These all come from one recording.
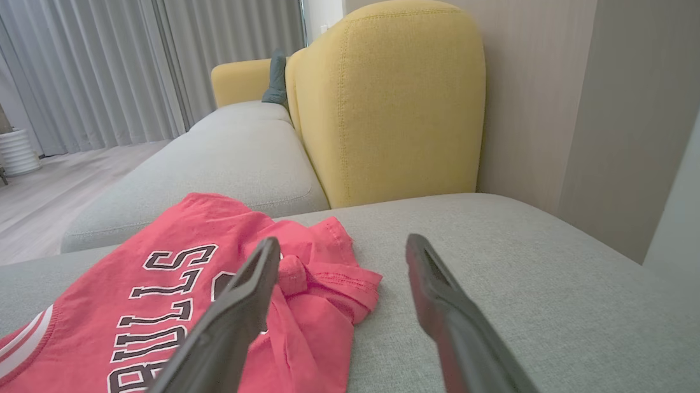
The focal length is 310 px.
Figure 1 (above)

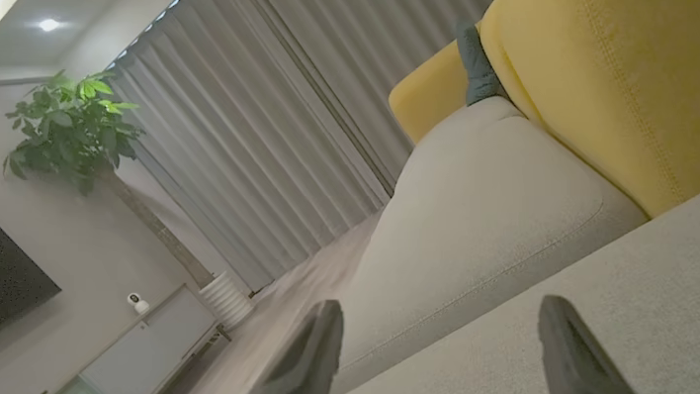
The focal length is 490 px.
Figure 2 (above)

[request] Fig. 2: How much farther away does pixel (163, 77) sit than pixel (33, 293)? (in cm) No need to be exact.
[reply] ~140 cm.
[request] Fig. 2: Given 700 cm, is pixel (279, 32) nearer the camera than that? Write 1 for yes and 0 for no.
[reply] 1
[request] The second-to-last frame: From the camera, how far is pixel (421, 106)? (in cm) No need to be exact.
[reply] ~58 cm.
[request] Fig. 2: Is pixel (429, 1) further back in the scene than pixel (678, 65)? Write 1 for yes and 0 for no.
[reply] 1
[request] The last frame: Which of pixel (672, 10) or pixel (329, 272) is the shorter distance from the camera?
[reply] Pixel (672, 10).
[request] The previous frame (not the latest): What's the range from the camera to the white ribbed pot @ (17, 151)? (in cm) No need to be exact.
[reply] ~260 cm.
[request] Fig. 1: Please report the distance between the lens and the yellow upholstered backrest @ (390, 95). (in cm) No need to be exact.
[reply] ~57 cm.
